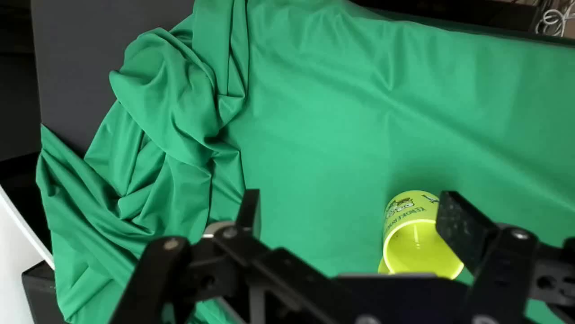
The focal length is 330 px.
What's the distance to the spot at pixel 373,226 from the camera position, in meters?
0.476 m

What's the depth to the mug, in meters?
0.458 m

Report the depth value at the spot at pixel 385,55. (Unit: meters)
0.413 m

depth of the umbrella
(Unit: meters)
no umbrella visible

